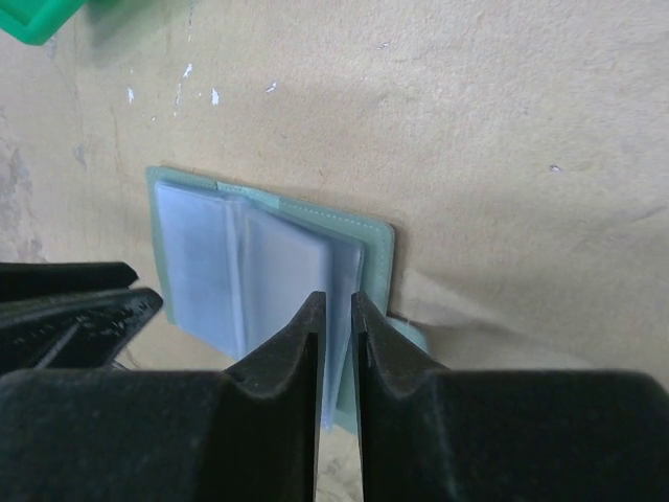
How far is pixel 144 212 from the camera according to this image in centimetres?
26.0

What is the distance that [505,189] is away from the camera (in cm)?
13.5

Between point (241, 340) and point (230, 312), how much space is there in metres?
0.017

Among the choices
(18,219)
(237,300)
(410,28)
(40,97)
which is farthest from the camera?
(18,219)

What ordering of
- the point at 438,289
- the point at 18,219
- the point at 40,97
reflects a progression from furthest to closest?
1. the point at 18,219
2. the point at 40,97
3. the point at 438,289

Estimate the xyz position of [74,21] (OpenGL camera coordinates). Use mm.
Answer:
(-158, 139, -240)

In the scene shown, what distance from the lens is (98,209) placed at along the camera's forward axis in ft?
0.958

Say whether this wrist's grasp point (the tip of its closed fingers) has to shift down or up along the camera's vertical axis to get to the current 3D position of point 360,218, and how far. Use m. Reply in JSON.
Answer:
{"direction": "up", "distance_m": 0.032}

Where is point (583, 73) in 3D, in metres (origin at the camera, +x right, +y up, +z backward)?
(0.068, 0.051, -0.114)

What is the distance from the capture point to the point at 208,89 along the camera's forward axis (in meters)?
0.196

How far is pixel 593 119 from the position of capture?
0.116 metres

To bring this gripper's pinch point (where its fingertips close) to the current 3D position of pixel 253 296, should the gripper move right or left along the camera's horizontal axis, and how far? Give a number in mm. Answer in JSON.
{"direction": "left", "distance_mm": 44}

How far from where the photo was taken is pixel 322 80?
6.33 inches

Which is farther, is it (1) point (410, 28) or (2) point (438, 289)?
(2) point (438, 289)

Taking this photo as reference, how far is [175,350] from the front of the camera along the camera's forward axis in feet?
0.962

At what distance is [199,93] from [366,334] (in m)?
0.160

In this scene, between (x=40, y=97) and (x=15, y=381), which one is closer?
(x=15, y=381)

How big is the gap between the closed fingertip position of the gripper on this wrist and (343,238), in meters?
0.032

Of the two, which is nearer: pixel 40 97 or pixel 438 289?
pixel 438 289

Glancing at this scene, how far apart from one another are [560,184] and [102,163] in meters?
0.272

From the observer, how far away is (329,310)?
18.1 centimetres

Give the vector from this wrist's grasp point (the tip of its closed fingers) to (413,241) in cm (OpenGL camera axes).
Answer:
(2.9, 2.2, -1.0)

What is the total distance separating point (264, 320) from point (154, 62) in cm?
14.6

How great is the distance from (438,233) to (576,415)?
124 millimetres

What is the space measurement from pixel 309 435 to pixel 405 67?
121mm

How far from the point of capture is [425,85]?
0.139 m

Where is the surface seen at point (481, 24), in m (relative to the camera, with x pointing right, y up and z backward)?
(0.043, 0.071, -0.124)
